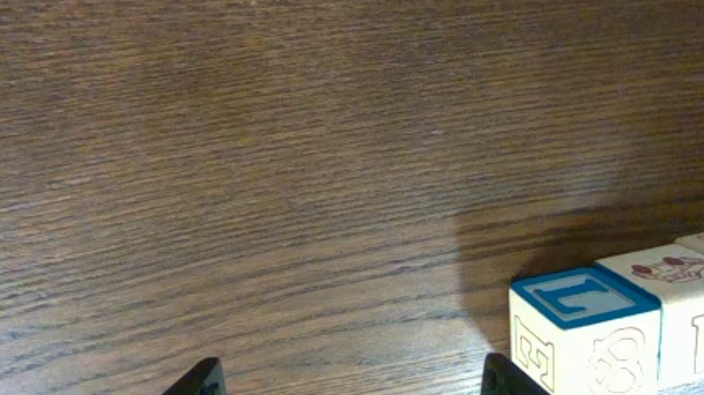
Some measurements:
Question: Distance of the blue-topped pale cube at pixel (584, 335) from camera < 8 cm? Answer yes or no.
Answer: no

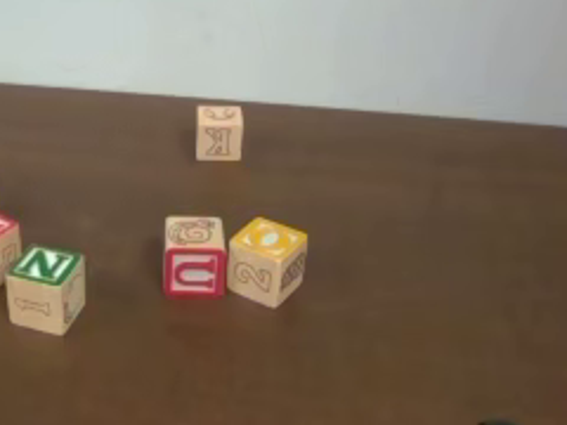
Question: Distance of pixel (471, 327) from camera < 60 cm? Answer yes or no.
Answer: yes

